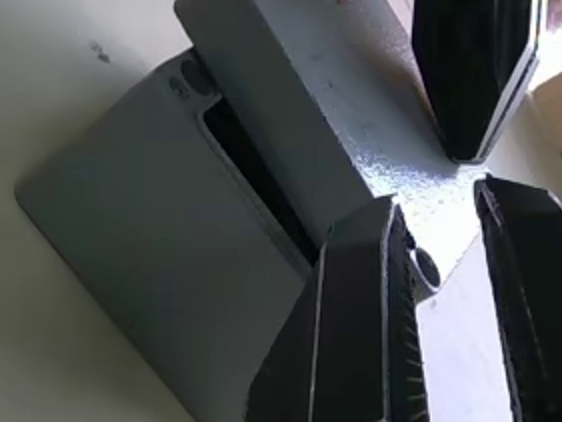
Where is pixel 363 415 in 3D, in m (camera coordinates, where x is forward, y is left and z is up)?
(0.065, -0.007, -0.017)

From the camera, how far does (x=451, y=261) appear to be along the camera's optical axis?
142mm

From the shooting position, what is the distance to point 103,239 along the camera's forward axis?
5.62 inches

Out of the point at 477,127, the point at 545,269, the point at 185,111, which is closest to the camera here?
the point at 545,269

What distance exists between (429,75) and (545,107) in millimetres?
411

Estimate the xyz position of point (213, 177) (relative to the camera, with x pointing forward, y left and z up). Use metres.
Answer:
(0.131, 0.011, 0.006)

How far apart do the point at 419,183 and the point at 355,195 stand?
2.3 cm

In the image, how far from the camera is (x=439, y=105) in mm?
167

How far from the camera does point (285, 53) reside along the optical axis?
0.420 ft

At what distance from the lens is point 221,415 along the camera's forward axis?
0.150m

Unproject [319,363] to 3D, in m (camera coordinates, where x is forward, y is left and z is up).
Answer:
(0.071, -0.004, -0.014)

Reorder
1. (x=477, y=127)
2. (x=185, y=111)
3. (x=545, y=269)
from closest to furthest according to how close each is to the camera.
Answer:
(x=545, y=269), (x=185, y=111), (x=477, y=127)

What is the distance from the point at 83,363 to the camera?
14.1cm

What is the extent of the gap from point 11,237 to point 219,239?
0.121ft

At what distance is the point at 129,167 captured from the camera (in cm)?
13.5

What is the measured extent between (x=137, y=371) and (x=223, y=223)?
36mm

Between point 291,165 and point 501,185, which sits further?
point 291,165

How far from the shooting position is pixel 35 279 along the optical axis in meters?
0.141

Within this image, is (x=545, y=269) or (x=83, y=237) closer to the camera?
(x=545, y=269)

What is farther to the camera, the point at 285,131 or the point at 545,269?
the point at 285,131

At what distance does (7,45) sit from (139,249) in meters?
0.054

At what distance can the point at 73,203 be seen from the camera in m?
0.141
